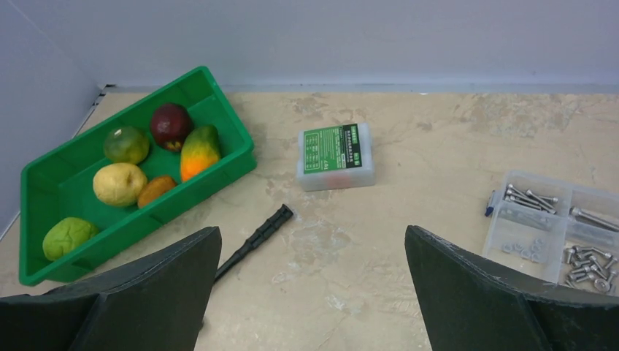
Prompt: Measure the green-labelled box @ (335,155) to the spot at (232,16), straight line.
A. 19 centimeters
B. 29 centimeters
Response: B.

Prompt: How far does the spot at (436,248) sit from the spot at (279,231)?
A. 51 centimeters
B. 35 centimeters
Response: B.

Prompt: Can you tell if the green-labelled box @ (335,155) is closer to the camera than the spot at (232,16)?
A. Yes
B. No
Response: A.

